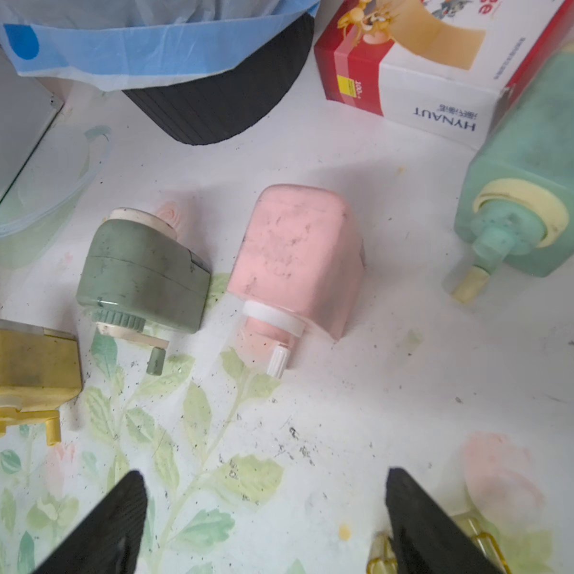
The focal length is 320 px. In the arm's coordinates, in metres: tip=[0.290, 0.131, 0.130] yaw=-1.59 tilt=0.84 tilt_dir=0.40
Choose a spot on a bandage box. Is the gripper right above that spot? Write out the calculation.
Bandage box: at (433, 64)
Where the gripper would land: (345, 441)
Offset right in the image ≈ 0.072 m
Offset up in the image ≈ 0.200 m
Image right, in the arm's axes = (cos(yaw), sin(yaw)) = (cos(-1.59), sin(-1.59)) = (-0.019, -1.000)
Image up, in the arm's axes = (-sin(yaw), cos(yaw)) = (1.000, -0.019)
Move = offset right · image right + offset up · image up = 0.072 · (-0.019, -1.000) + 0.200 · (1.000, -0.019) = (0.199, -0.076) m
New position = tip + move = (0.290, 0.131) + (0.199, -0.076) = (0.489, 0.055) m
Distance to move = √(0.199² + (-0.076)²) = 0.213 m
Lined up (within 0.02 m)? 0.213 ≥ 0.02, so no
